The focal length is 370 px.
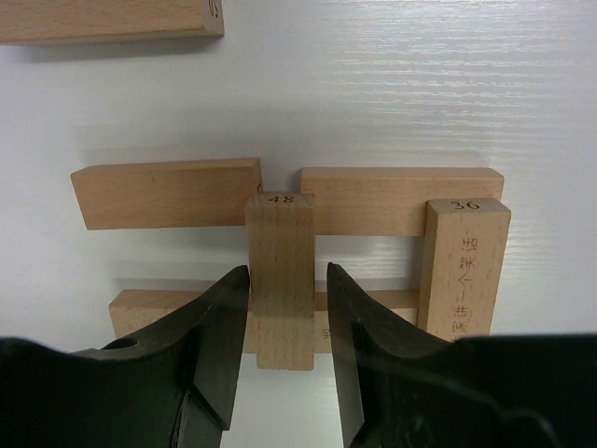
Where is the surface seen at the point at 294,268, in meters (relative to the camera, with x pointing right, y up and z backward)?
(-0.002, -0.016, -0.139)

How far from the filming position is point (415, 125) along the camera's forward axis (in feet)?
0.463

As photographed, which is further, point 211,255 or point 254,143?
point 211,255

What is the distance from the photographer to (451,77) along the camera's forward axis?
0.134 meters

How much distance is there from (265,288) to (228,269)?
37 mm

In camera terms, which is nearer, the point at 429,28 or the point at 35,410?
the point at 35,410

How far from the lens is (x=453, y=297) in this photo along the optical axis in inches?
5.39

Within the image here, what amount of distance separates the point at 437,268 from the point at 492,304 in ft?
0.088

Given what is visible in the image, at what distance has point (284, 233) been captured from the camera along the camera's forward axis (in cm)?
13.4

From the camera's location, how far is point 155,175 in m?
0.143

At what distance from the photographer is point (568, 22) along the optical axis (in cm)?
12.4

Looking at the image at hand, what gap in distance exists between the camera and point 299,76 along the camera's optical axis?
5.41 inches

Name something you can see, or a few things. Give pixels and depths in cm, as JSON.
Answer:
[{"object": "loose block", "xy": [103, 23], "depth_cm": 11.4}]

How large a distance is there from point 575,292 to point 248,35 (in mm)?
176

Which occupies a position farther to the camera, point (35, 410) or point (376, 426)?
point (376, 426)

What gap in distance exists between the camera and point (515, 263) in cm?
16.1

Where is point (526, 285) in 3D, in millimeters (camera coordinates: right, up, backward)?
(102, -26, -165)

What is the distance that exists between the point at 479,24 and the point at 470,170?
5.1cm
